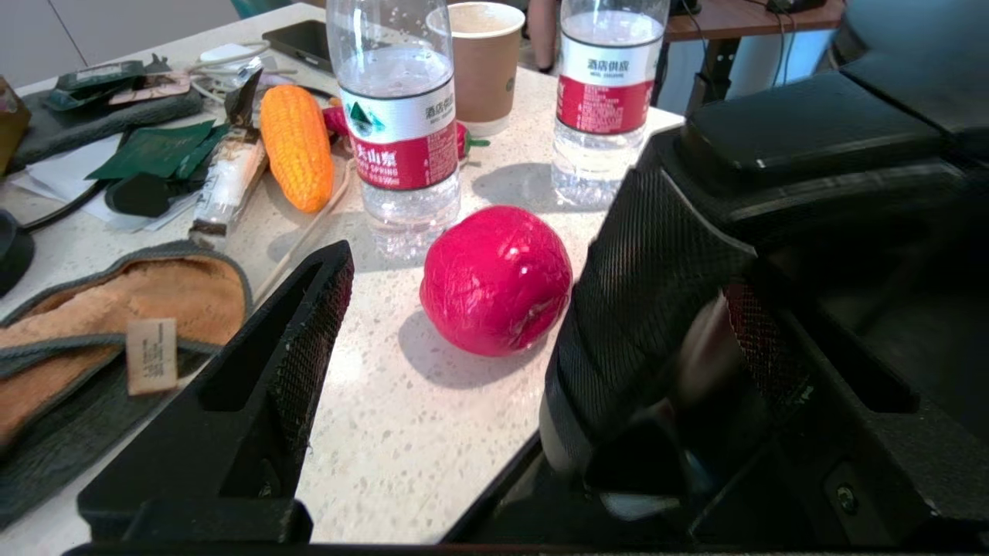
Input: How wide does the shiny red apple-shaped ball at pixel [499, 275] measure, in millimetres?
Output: Side to side, the width of the shiny red apple-shaped ball at pixel [499, 275] is about 77 mm.
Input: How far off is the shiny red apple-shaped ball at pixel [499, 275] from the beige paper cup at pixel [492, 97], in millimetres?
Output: The shiny red apple-shaped ball at pixel [499, 275] lies at a distance from the beige paper cup at pixel [492, 97] of about 243 mm.
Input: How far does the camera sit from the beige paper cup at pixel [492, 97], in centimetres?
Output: The camera is separated from the beige paper cup at pixel [492, 97] by 42.5 cm.
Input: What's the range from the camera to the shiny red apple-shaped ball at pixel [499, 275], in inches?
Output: The estimated depth of the shiny red apple-shaped ball at pixel [499, 275] from the camera is 9.4 in.
